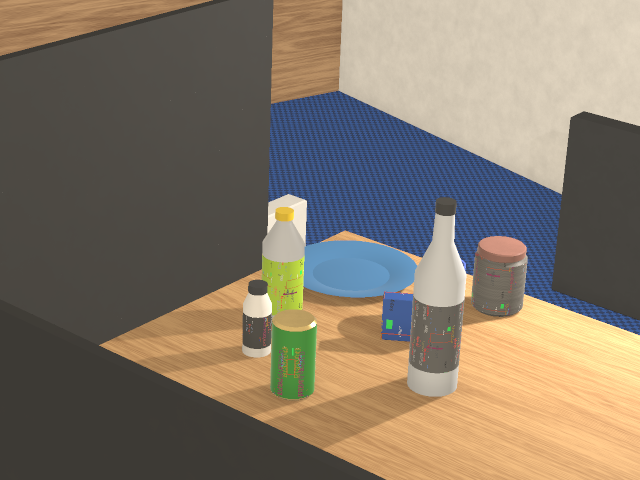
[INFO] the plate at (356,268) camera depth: 263cm
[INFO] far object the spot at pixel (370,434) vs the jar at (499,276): the jar at (499,276)
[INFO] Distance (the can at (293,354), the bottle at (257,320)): 15cm
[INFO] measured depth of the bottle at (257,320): 230cm
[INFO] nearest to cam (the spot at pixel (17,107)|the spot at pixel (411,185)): the spot at pixel (17,107)
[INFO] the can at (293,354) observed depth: 217cm
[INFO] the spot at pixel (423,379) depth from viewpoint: 223cm
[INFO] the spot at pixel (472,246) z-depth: 502cm
